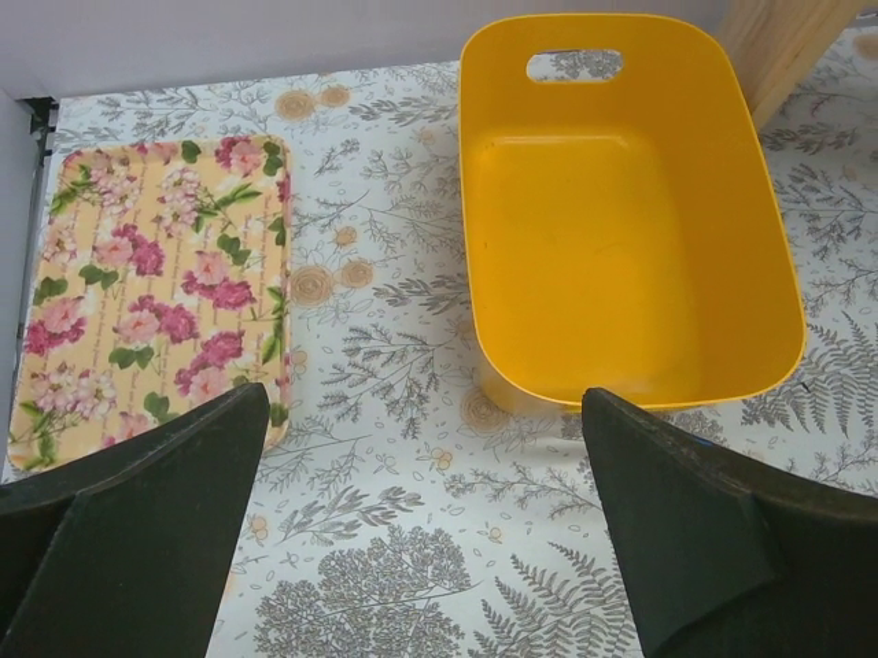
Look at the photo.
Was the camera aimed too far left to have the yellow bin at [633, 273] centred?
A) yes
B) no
A)
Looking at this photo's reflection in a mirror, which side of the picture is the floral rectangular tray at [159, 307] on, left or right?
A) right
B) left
A)
